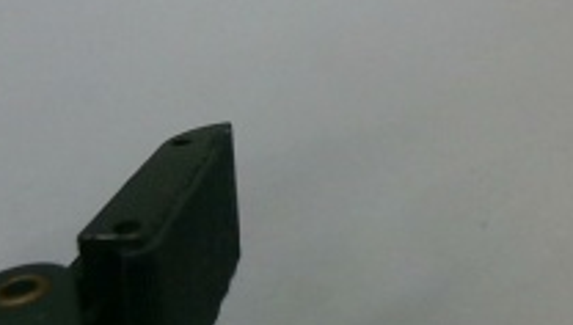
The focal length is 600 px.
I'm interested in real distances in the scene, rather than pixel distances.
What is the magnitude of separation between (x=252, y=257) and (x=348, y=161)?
0.138ft

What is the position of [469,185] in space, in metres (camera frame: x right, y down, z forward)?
(0.055, 0.007, 0.175)

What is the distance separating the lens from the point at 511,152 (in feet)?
0.600

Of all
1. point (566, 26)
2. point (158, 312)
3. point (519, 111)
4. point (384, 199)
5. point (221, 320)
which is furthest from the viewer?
point (566, 26)

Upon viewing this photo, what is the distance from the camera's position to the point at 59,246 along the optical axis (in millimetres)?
166

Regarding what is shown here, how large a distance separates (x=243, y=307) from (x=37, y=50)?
11.8 cm

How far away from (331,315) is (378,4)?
128 millimetres

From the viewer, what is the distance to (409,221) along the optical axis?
0.168 meters

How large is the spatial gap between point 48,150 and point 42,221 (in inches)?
0.97

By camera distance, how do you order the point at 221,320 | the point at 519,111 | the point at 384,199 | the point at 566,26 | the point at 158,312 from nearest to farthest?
1. the point at 158,312
2. the point at 221,320
3. the point at 384,199
4. the point at 519,111
5. the point at 566,26

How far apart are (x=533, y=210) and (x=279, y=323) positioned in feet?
0.262

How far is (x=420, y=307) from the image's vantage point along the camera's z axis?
6.02 inches

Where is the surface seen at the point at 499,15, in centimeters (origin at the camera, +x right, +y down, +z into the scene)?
(8.4, -5.8, 22.4)

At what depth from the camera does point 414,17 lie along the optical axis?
223 millimetres

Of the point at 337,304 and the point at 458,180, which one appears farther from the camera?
the point at 458,180

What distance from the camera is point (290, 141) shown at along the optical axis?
0.187 m

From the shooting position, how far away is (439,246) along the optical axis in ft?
0.536

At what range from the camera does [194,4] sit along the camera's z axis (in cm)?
22.8

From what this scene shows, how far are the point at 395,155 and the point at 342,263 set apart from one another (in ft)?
0.132

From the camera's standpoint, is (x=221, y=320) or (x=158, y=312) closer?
(x=158, y=312)

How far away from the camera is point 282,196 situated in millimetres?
175

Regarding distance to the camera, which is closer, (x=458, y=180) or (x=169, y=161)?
(x=169, y=161)

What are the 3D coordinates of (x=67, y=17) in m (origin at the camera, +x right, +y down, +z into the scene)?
(-0.077, -0.052, 0.222)
